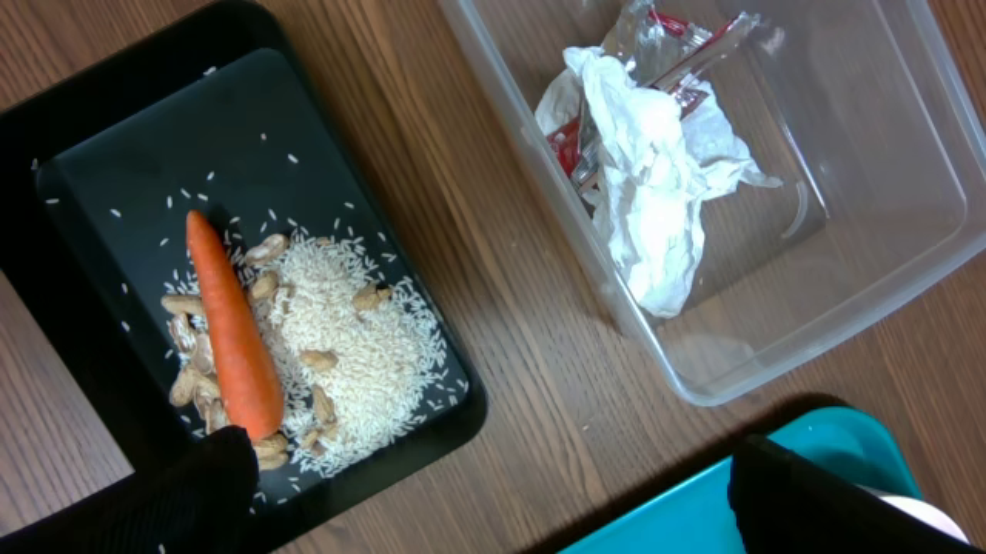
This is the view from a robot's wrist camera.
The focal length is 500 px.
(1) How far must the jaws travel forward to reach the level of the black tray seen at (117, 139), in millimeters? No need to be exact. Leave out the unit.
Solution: 226
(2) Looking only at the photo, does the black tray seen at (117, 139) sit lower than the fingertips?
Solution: no
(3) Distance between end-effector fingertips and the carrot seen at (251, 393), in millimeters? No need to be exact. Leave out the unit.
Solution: 233
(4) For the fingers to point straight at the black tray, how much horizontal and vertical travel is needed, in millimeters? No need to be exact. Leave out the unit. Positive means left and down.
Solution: (+222, -18)
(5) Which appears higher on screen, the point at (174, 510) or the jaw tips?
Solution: the jaw tips
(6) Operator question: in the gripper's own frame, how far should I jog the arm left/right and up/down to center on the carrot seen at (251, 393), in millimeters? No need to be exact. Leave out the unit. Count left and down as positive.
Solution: (+137, +110)
